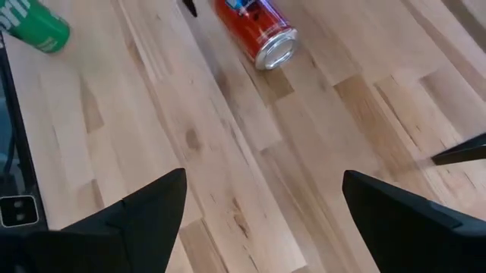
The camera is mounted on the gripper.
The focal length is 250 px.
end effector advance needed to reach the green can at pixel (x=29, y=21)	289mm
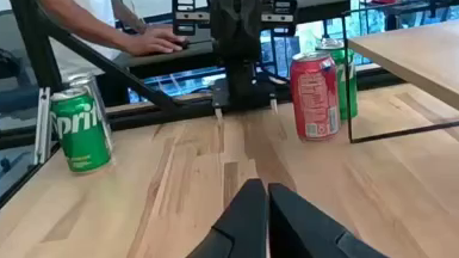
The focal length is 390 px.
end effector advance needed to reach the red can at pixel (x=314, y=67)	431mm
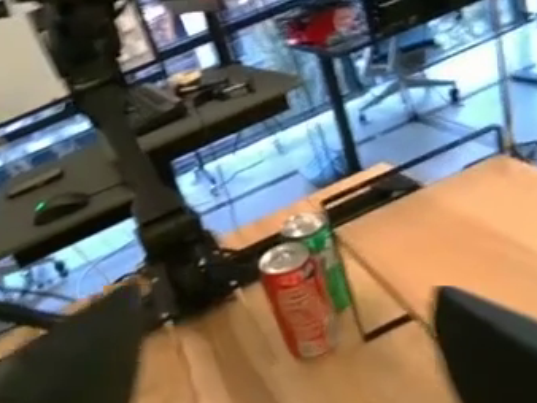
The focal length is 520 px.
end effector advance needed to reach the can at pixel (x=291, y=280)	376mm
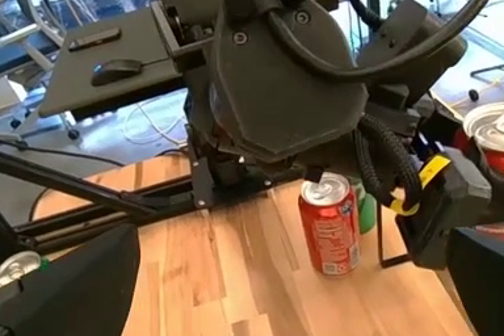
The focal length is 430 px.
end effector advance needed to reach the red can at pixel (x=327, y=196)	331mm
